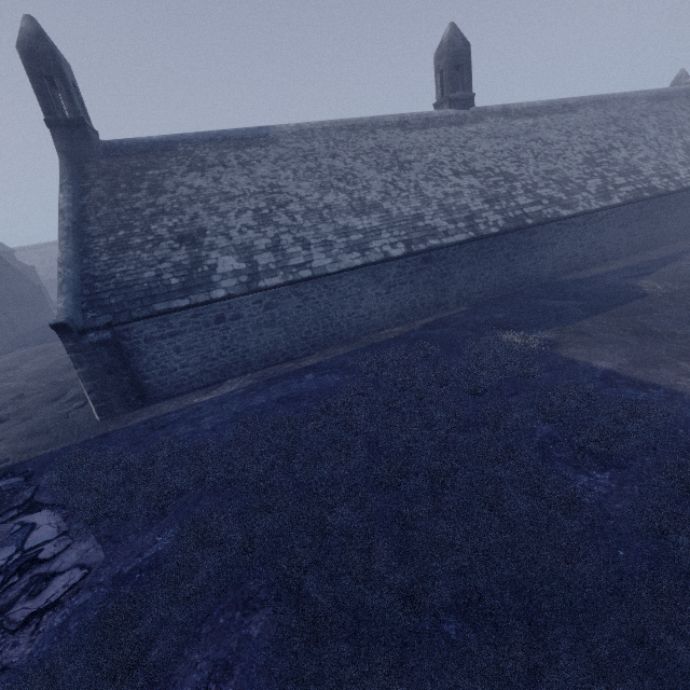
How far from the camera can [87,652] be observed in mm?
4195

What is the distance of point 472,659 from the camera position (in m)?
3.43

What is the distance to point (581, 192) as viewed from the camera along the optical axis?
17.1 meters

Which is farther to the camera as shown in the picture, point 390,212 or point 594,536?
point 390,212

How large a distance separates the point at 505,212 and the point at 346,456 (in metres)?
13.9

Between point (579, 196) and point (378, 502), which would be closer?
point (378, 502)

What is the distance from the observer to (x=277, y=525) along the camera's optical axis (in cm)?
548

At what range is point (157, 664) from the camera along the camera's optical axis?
13.4 ft

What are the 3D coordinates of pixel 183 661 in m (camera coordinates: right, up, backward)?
(-1.97, -3.87, -4.22)

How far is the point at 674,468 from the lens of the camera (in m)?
5.26

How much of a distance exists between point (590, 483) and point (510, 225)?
1244 centimetres

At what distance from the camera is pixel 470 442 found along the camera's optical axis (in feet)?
20.8

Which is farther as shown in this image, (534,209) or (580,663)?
(534,209)

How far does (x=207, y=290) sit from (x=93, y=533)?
726cm

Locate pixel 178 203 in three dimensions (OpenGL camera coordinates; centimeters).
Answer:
(-633, 539, -1311)

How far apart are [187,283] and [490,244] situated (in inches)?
484

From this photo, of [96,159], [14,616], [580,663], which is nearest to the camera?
[580,663]

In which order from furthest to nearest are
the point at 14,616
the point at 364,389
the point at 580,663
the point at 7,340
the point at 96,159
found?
the point at 7,340, the point at 96,159, the point at 364,389, the point at 14,616, the point at 580,663

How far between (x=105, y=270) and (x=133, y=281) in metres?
1.04

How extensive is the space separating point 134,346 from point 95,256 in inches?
136

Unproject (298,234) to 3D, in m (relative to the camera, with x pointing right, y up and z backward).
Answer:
(-1.79, 4.21, -13.16)

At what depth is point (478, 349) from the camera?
33.0ft

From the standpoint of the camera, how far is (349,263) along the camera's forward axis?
1277cm
